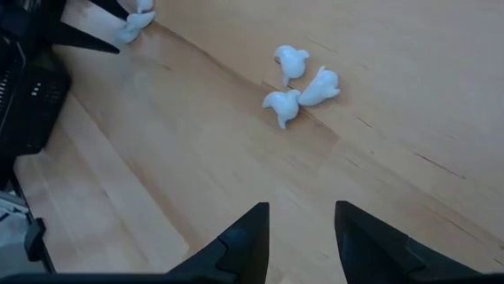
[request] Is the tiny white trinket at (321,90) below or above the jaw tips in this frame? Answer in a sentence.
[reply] The tiny white trinket at (321,90) appears above the jaw tips in the frame.
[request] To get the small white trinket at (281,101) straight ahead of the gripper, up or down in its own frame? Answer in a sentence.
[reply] In the gripper's own frame, pointing straight at the small white trinket at (281,101) requires the gripper to move up.
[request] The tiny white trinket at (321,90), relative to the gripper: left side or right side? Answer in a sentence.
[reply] Relative to the gripper, the tiny white trinket at (321,90) is on the right.
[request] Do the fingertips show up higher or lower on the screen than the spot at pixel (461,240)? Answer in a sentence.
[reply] The fingertips are higher in the image.
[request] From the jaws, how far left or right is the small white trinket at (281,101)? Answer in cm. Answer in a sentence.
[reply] Seen from the wrist camera, the small white trinket at (281,101) is offset from the fingertips by 0.8 cm left.
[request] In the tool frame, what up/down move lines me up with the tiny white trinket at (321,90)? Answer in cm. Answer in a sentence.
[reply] For the arm to point straight at the tiny white trinket at (321,90), its up/down shift in gripper coordinates is 3.6 cm up.
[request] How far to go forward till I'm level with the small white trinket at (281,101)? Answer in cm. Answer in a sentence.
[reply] Measured along the approach axis, the fingertips are short of the small white trinket at (281,101) by 8.9 cm.
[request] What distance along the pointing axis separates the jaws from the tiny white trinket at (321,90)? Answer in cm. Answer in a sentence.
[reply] The tiny white trinket at (321,90) lies ahead of the gripper tips, along the gripper axis, by 7.6 cm.
